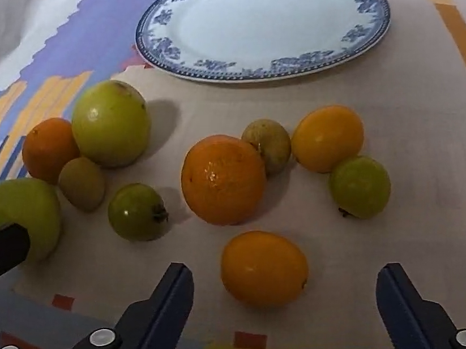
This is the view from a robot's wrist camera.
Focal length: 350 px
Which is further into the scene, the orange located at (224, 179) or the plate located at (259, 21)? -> the plate
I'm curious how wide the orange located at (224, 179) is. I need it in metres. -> 0.038 m
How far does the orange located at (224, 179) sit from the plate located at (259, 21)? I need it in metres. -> 0.186 m
